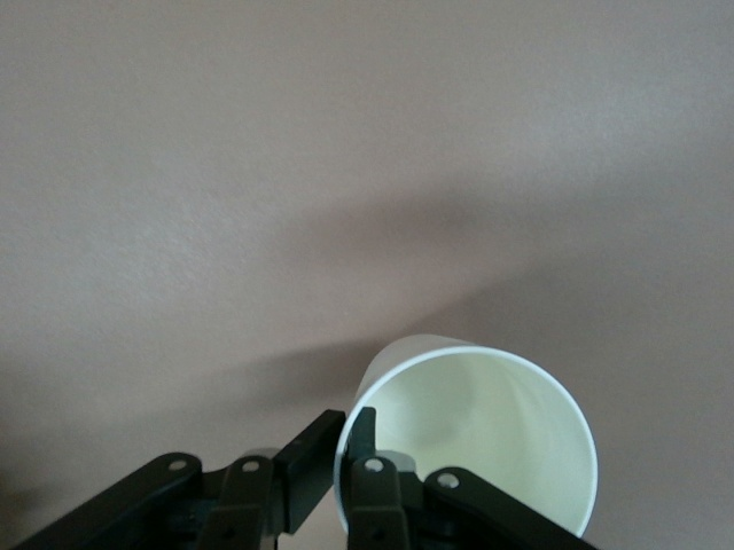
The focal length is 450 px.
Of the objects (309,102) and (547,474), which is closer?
(547,474)

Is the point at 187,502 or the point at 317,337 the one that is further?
the point at 317,337

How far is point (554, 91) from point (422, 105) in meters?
0.076

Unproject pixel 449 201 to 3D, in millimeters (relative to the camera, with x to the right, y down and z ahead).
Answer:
(44, -44, 246)

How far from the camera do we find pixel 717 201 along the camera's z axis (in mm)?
264

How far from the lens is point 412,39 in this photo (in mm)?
236

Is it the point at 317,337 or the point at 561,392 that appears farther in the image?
the point at 317,337

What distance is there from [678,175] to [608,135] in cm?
5.1

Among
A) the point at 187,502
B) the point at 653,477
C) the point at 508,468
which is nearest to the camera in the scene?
the point at 187,502

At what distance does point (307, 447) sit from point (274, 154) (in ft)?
0.524

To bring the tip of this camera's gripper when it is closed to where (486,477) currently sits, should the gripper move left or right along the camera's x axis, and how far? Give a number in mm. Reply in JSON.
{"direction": "right", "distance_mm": 61}

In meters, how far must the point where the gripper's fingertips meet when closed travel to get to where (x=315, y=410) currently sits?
0.089

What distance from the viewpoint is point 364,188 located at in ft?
0.790

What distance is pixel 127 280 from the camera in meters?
0.233

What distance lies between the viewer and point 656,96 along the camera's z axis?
0.253m

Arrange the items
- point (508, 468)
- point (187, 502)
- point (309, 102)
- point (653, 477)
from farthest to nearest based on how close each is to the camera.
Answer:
point (653, 477) > point (309, 102) > point (508, 468) > point (187, 502)

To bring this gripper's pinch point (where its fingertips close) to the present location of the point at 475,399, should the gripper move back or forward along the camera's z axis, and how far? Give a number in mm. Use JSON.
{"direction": "forward", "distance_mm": 48}

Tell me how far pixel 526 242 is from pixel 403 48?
126 mm

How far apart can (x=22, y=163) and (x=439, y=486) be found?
0.818ft

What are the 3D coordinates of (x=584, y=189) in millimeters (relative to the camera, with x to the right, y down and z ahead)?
(123, -52, 254)

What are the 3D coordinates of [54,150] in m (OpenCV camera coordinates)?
(-0.160, -0.066, 0.223)

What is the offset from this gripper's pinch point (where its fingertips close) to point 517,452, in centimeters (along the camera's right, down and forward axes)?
(7.0, 0.7, 1.4)

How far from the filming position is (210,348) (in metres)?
0.241

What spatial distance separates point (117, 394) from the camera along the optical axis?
0.238 m

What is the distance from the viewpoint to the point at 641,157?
0.256 metres

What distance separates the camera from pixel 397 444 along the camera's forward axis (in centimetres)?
22.1

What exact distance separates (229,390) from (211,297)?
5.2 cm
